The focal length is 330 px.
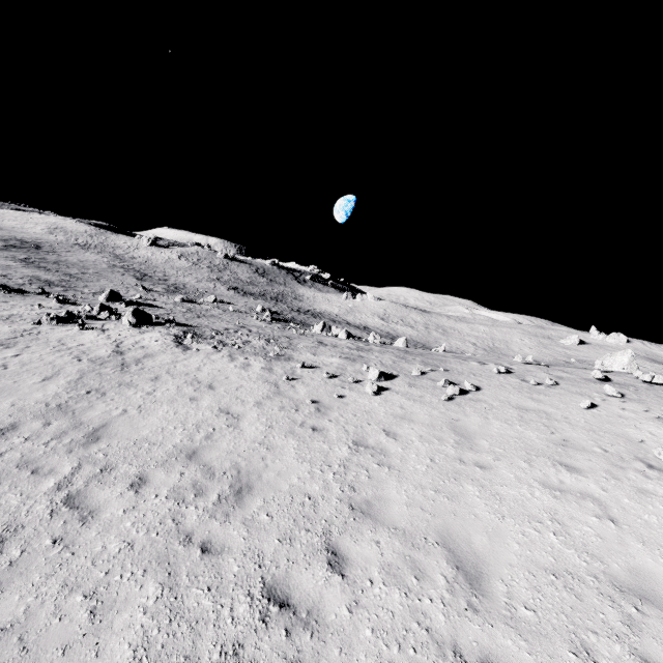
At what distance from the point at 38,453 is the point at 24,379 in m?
5.04

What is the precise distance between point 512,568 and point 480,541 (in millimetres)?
568

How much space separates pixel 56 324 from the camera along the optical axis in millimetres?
18562

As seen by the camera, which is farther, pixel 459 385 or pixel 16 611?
pixel 459 385

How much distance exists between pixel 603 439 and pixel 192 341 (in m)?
17.1

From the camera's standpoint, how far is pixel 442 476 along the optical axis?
7344mm

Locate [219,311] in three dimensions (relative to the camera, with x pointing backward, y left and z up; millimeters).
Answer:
(-41219, 13976, 2512)

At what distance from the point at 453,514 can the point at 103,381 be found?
11173 mm

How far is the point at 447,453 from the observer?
26.8 ft

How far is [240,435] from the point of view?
855cm

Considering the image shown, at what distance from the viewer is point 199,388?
1127 centimetres

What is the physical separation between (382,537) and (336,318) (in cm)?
6224

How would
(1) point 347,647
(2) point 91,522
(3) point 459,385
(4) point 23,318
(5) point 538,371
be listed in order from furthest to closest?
(4) point 23,318
(5) point 538,371
(3) point 459,385
(2) point 91,522
(1) point 347,647

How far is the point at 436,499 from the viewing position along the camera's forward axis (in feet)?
21.7

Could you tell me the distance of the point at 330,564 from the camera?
5.14m

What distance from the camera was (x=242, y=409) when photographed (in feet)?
32.5

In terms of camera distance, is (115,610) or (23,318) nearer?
(115,610)

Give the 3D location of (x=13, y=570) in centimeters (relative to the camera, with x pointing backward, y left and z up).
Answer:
(-465, 446, -335)

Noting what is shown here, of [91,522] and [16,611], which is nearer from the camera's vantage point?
[16,611]

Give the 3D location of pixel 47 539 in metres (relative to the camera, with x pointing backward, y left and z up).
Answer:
(-5.18, 4.44, -3.25)

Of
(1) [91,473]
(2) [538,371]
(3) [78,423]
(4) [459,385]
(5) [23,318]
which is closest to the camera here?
(1) [91,473]

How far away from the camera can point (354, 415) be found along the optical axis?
10.0 meters

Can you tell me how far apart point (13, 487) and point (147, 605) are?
3918 millimetres
